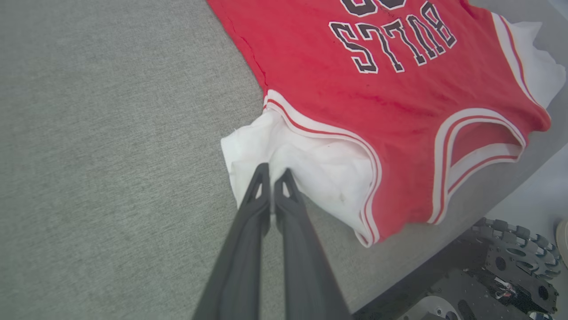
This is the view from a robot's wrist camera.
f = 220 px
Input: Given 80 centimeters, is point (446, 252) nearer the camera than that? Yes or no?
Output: yes
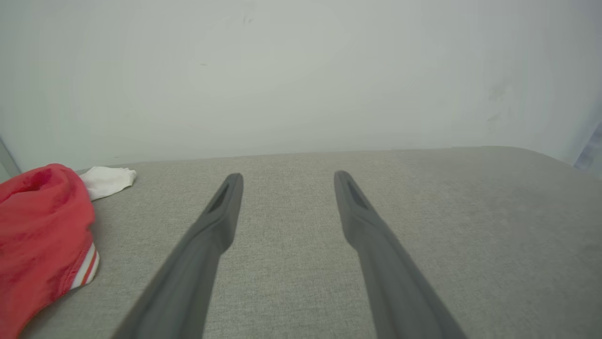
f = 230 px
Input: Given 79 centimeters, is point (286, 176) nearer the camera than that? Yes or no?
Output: yes
